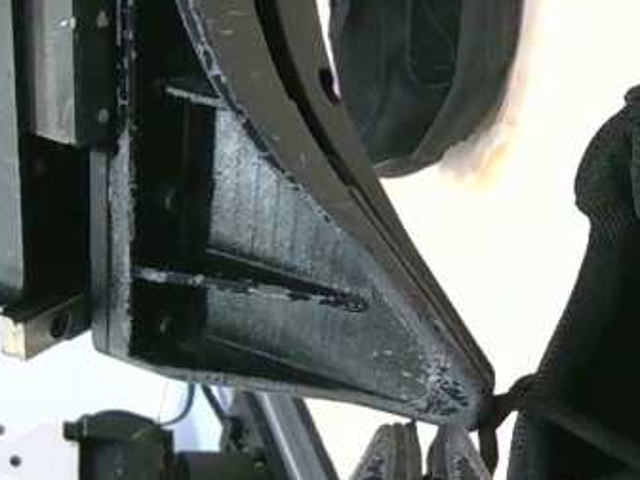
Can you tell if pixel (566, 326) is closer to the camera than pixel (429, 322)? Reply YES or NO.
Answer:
NO
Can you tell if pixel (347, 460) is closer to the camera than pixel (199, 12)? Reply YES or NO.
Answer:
NO
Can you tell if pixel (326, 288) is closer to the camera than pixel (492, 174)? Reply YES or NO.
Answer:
YES
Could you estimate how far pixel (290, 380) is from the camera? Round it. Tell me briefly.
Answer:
About 18 cm.
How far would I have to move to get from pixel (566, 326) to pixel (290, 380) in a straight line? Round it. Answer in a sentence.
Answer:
That's roughly 7 cm.
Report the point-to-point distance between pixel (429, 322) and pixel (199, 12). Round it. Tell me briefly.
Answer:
approx 7 cm
